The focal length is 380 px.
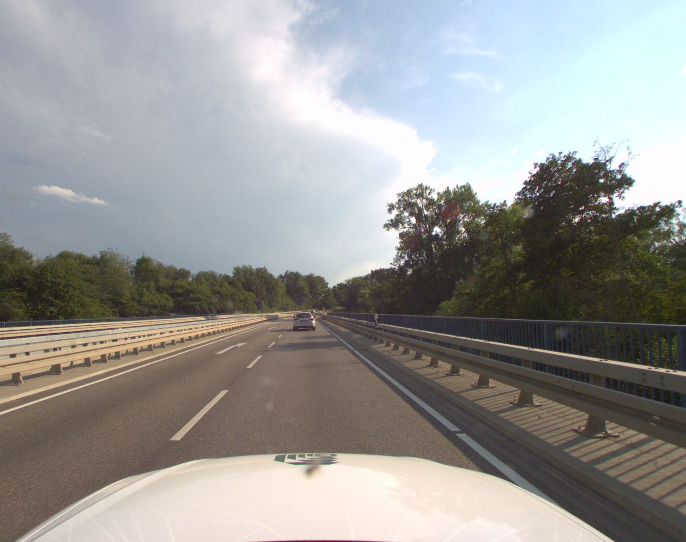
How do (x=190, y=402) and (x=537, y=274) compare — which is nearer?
(x=190, y=402)

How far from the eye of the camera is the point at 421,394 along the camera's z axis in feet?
22.4

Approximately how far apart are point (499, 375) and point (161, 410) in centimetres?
519

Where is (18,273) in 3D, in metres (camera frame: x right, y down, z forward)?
(-62.08, 0.28, 66.82)

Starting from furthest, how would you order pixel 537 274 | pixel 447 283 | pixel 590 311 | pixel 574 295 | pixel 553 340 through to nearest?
1. pixel 447 283
2. pixel 537 274
3. pixel 590 311
4. pixel 574 295
5. pixel 553 340

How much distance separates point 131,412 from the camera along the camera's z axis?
5436 millimetres

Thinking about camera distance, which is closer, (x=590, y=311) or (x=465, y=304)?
(x=590, y=311)

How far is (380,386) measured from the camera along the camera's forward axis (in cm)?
751

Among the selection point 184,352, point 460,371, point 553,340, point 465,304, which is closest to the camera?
point 553,340

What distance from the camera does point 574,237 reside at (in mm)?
26300

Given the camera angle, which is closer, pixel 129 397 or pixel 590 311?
pixel 129 397

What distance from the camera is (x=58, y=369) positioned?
8.56 metres

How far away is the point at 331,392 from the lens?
696cm

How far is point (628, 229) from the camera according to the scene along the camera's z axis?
2643 cm

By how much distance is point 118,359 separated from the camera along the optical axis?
1096 cm

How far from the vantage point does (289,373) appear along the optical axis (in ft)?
29.8

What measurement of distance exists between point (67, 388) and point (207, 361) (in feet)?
14.1

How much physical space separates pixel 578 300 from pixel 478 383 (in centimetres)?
1981

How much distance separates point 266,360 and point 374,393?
5.27 metres

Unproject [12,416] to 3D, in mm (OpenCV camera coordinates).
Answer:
(-5067, 2169, 5139)

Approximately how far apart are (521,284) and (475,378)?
25.3m

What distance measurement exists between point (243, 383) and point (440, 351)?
4332mm

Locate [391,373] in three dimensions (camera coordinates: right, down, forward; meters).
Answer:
(1.11, 2.41, 9.08)
